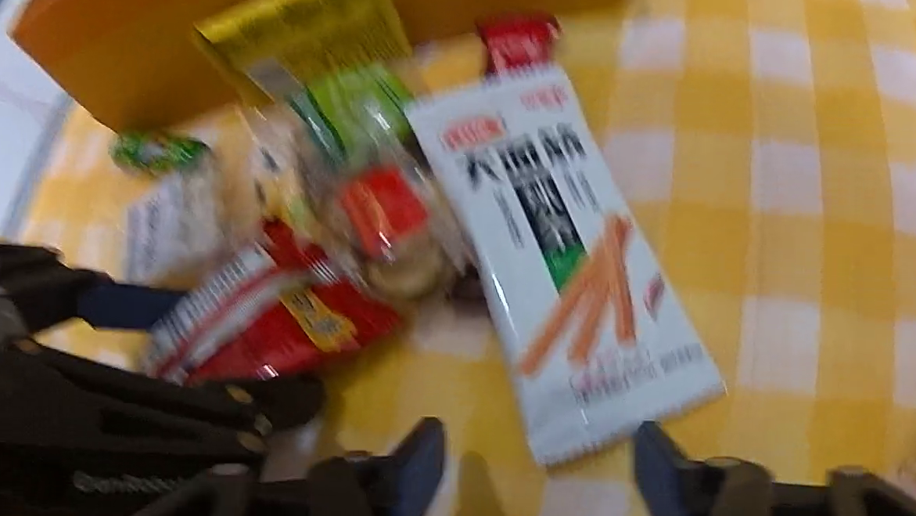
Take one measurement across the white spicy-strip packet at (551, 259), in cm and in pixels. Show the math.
Real size ≈ 5.3 cm
Edge pixels: (483, 285), (636, 228)
Size in pixels = √((636 − 483)² + (285 − 228)²) = 163 px
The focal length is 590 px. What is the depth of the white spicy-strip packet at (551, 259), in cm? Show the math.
Depth = focal length × real size ÷ size in pixels = 590 × 5.3 ÷ 163 = 19.2 cm
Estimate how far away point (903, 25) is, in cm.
21.9
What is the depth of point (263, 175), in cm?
24.1
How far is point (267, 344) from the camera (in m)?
0.182
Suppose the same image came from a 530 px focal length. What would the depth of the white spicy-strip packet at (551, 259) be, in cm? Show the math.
Depth = focal length × real size ÷ size in pixels = 530 × 5.3 ÷ 163 = 17.2 cm
